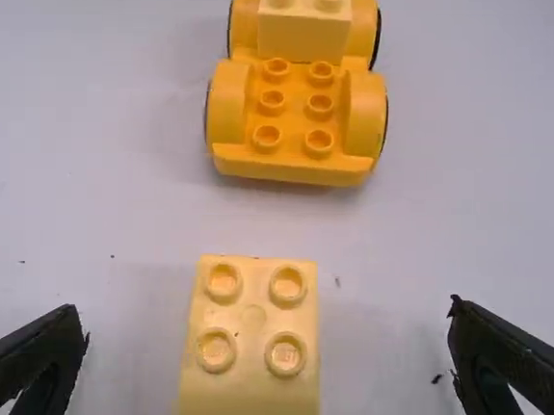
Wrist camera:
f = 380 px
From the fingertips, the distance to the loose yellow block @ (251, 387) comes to 1.5 centimeters.
